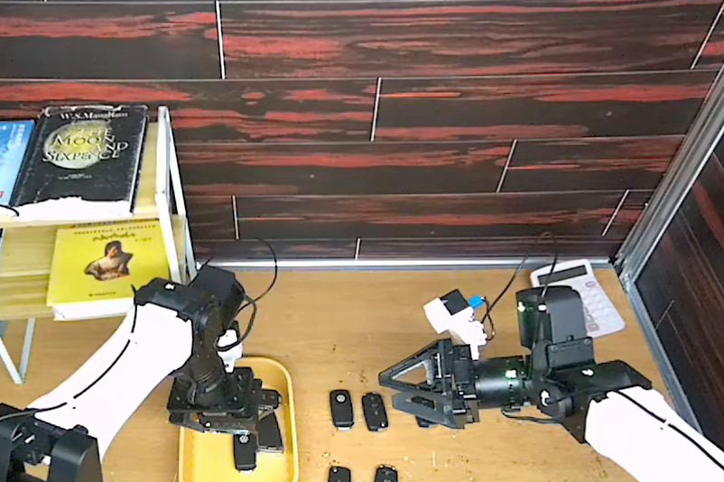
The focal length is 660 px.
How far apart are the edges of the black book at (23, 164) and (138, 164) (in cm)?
15.1
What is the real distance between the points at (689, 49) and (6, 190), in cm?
95.4
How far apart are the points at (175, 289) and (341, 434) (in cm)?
43.9
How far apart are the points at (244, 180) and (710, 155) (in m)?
0.738
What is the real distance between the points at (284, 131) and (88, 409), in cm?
64.0
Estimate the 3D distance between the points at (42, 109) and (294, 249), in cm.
50.4
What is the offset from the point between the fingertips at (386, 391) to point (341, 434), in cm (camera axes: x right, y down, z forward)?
-3.1, 8.7, 23.7
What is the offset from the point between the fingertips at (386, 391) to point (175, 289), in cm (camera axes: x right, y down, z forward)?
-23.4, -11.4, -9.7
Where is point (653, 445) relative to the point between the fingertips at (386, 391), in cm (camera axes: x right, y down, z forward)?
18.2, 2.4, -23.4
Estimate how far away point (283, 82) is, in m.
0.959
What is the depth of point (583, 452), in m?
0.995
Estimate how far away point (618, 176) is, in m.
1.107
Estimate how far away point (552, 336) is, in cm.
67.2
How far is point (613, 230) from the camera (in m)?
1.223
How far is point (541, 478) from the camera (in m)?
0.968
